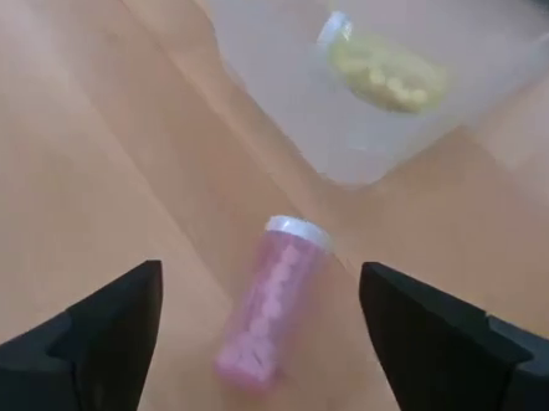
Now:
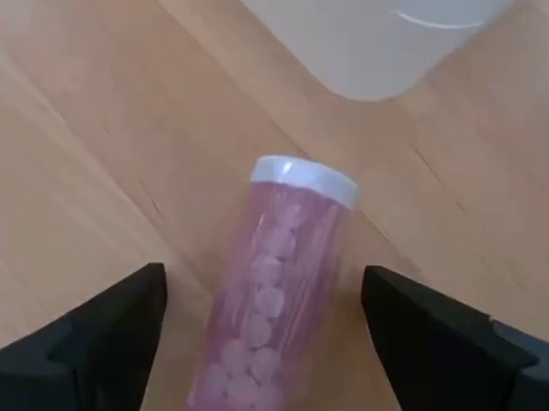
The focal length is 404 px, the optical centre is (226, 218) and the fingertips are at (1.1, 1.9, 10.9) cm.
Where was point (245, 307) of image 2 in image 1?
[254, 313]
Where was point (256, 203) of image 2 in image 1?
[267, 244]
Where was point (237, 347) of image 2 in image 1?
[247, 336]
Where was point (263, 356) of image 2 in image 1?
[263, 343]
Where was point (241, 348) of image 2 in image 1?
[249, 337]
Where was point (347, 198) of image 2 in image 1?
[323, 243]
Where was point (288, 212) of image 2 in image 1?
[287, 252]
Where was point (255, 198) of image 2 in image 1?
[266, 241]
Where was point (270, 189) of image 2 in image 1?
[276, 235]
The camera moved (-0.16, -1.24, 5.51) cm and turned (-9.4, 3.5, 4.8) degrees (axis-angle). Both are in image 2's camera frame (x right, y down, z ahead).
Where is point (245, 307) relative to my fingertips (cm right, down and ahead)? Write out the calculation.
Same point in image 1: (254, 313)
Lens distortion: small
Without the rotation = (254, 313) rotated by (9.4, -3.5, -4.8) degrees = (234, 243)
Disparity in y = 243 − 307 = -64 px
Pixels from centre = 243 − 218 = 25 px
Depth = (focal length × move down − pixels from centre × move ahead) / disparity = (404 × (-1.24) − 25 × 5.51) / (-64) = (-500.96 − 137.75) / (-64) = -638.71 / (-64) = 10.0 cm
Right of the camera = (x − centre x) × depth / focal length = (245 − 226) × 10.0 / 404 = 0.5 cm
Down from the camera = (y − centre y) × depth / focal length = (307 − 218) × 10.0 / 404 = 2.2 cm
Offset = (right, down, depth) − fingertips = (0.5, 2.2, 10.0) − (1.1, 1.9, 10.9) = (-0.6, 0.3, -0.9) cm
Between the fingers? yes
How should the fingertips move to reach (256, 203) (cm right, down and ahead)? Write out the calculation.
Same point in image 1: (267, 244)
Lens distortion: small
Without the rotation = (267, 244) rotated by (9.4, -3.5, -4.8) degrees = (242, 175)
Disparity in y = 175 − 203 = -28 px
Pixels from centre = 175 − 218 = -43 px
Depth = (focal length × move down − pixels from centre × move ahead) / disparity = (404 × (-1.24) − (-43) × 5.51) / (-28) = (-500.96 − (-236.93)) / (-28) = -264.03 / (-28) = 9.4 cm
Right of the camera = (x − centre x) × depth / focal length = (256 − 226) × 9.4 / 404 = 0.7 cm
Down from the camera = (y − centre y) × depth / focal length = (203 − 218) × 9.4 / 404 = -0.3 cm
Offset = (right, down, depth) − fingertips = (0.7, -0.3, 9.4) − (1.1, 1.9, 10.9) = (-0.4, -2.2, -1.5) cm
Between the fingers? no
